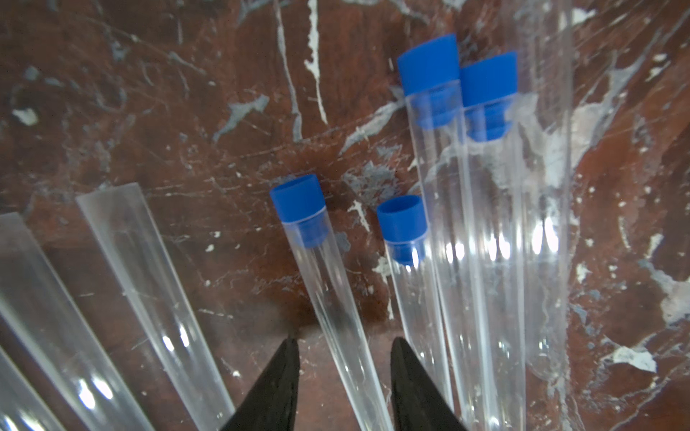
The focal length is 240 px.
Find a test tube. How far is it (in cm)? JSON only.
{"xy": [298, 196], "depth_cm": 7.2}
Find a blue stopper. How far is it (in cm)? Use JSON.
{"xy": [401, 214], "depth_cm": 7.6}
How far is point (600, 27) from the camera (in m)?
0.074
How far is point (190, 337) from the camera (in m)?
0.101
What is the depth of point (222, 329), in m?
0.101
